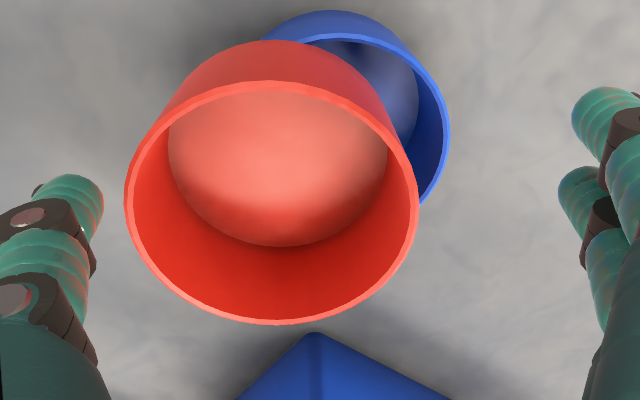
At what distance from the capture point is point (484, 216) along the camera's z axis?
0.280 metres

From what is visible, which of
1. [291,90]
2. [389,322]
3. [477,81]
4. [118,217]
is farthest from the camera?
[389,322]

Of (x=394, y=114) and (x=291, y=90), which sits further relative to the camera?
(x=394, y=114)

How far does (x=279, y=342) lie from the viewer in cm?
33.4

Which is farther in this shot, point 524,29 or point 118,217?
point 118,217

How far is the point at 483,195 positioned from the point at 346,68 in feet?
0.476

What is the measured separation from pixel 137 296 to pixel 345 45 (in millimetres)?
213

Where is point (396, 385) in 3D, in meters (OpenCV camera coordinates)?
(0.058, 0.140, 0.338)

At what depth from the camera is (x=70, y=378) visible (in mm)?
67

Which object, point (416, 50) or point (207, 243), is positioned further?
point (416, 50)

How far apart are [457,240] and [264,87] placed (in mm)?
201

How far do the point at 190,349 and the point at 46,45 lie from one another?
0.222 m

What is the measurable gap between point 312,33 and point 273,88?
57 mm

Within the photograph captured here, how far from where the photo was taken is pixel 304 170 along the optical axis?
197mm

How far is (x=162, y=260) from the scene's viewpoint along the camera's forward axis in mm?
168

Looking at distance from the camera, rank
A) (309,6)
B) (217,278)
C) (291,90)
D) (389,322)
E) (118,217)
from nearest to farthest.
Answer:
(291,90), (217,278), (309,6), (118,217), (389,322)

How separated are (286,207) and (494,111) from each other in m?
0.126

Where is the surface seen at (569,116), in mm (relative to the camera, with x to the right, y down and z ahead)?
(137, -46, 247)

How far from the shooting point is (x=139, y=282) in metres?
0.297

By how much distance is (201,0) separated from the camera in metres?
0.208

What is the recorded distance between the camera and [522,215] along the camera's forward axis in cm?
28.1

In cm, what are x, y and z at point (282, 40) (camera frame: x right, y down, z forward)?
(-1.4, -6.0, 17.0)

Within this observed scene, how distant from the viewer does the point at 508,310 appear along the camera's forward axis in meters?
0.326
